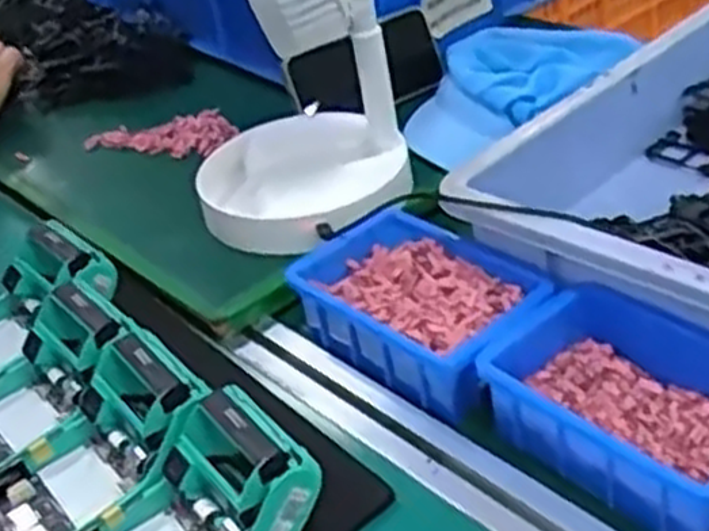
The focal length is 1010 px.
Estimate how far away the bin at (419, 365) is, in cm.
62.6
